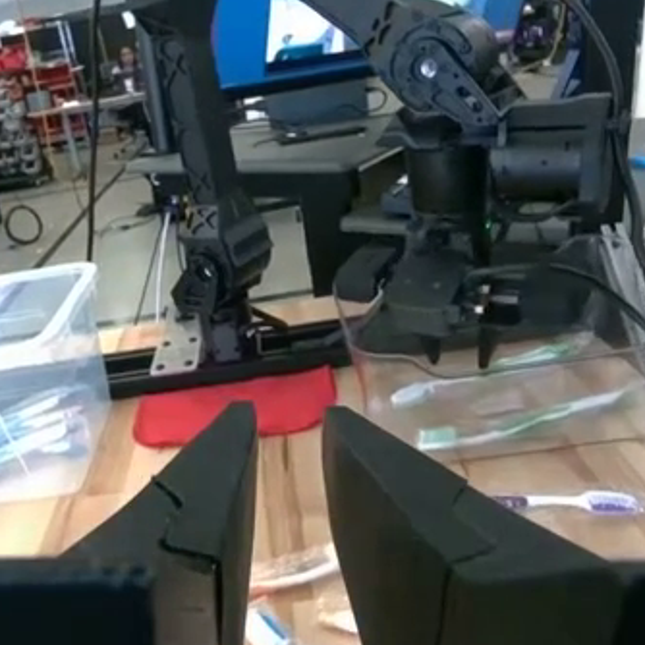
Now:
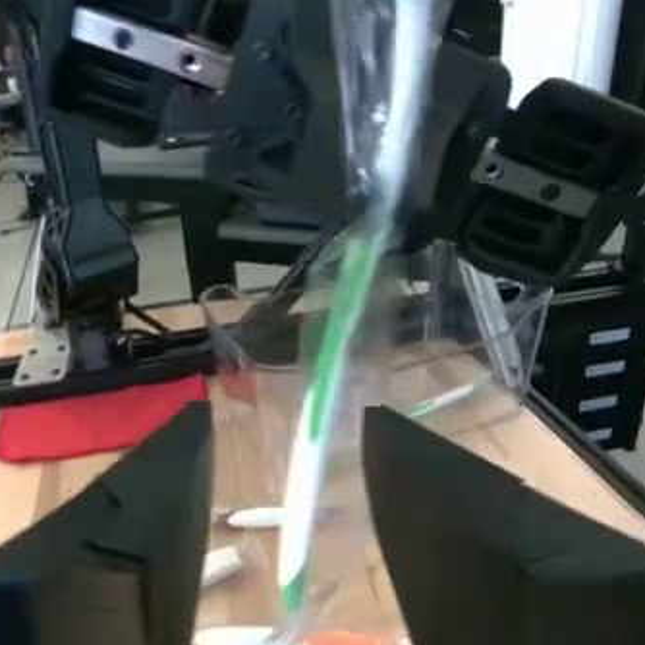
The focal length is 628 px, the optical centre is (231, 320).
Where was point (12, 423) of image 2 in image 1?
[150, 410]
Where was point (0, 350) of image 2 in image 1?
[136, 341]
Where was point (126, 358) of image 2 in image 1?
[255, 349]
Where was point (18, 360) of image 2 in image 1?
[153, 351]
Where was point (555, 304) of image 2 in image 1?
out of view
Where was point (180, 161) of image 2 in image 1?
[301, 155]
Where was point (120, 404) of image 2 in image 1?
[250, 394]
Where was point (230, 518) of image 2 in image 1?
hidden
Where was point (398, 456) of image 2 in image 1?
on the gripper
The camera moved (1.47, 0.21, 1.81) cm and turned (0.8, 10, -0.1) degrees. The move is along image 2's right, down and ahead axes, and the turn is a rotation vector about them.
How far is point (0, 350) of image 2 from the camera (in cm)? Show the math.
In image 1: (136, 341)
Lens distortion: small
Corrected for the turn = (136, 341) rotated by (-0.8, -10, 0.1) degrees = (19, 351)
Disparity in x = 19 - 0 = 19 px
Pixels from centre = 19 - 231 = -212 px
Depth = (focal length · move right - pixels from centre · move ahead) / disparity = (628 · 1.47 - (-212) · 1.81) / 19 = (923.16 - (-383.72)) / 19 = 1306.88 / 19 = 68.8 cm
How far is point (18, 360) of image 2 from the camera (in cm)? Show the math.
In image 1: (153, 351)
Lens distortion: small
Corrected for the turn = (153, 351) rotated by (-0.8, -10, 0.1) degrees = (38, 361)
Disparity in x = 38 - 18 = 20 px
Pixels from centre = 38 - 231 = -193 px
Depth = (focal length · move right - pixels from centre · move ahead) / disparity = (628 · 1.47 - (-193) · 1.81) / 20 = (923.16 - (-349.33)) / 20 = 1272.49 / 20 = 63.6 cm
